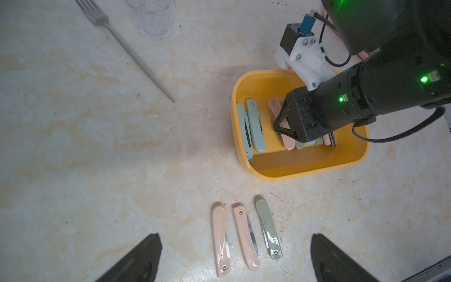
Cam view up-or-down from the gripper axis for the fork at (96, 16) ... Up
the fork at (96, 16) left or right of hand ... Left
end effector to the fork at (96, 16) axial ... 0.267m
